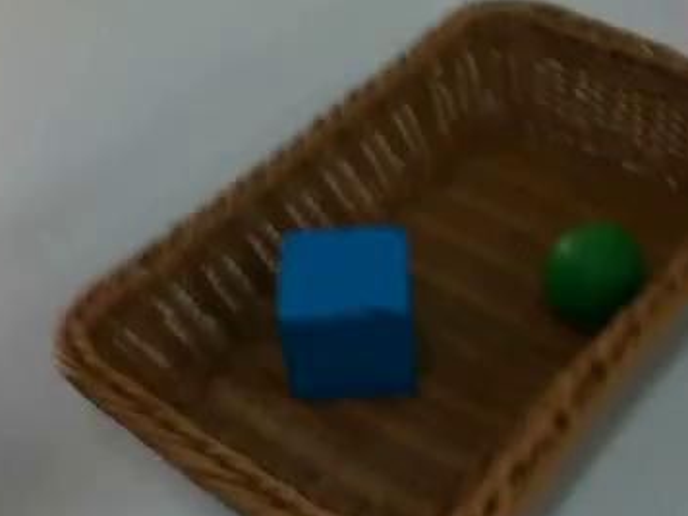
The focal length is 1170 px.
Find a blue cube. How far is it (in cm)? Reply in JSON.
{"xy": [344, 310], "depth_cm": 44.0}
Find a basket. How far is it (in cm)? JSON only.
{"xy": [650, 64], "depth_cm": 54.4}
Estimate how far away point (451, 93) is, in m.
0.577
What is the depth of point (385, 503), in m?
0.446
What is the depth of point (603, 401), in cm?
49.4
